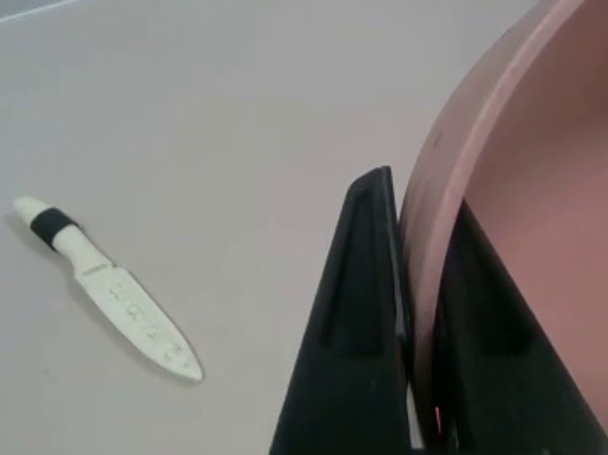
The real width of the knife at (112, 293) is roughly 1.1 inches.
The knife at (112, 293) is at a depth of 13.6 inches.
